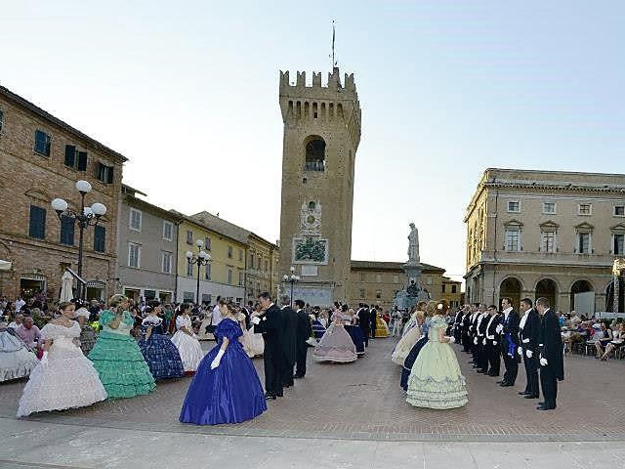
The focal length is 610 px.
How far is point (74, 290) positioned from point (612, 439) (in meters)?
27.7

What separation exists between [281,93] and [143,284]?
2175 centimetres

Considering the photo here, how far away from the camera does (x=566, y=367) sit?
18.9m

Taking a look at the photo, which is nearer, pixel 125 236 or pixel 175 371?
pixel 175 371

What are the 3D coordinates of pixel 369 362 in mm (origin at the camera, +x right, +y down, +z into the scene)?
(1725, 3856, 18608)

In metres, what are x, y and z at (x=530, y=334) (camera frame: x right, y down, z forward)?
(3.99, 1.83, 11.31)

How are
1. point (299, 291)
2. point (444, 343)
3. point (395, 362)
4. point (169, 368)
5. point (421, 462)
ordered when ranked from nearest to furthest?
point (421, 462) → point (444, 343) → point (169, 368) → point (395, 362) → point (299, 291)

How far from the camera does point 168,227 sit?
42.3 metres

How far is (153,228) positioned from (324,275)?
16509 mm

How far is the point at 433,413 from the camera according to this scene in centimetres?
1000

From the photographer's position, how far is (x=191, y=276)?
47.3 metres

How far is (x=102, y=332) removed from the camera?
1095 centimetres

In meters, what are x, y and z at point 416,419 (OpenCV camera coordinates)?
(1.60, 2.86, 9.52)

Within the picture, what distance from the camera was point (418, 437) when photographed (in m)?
8.13

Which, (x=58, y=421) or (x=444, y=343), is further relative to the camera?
(x=444, y=343)

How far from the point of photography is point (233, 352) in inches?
361

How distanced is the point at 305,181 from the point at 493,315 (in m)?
37.2

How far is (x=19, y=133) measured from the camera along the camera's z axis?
25.4m

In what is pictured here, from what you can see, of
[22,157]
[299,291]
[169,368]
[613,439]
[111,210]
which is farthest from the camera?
[299,291]

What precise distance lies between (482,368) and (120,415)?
10323 millimetres

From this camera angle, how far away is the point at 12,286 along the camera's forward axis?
81.1 feet

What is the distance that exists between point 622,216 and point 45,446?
2298 inches

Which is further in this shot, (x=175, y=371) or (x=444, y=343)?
(x=175, y=371)
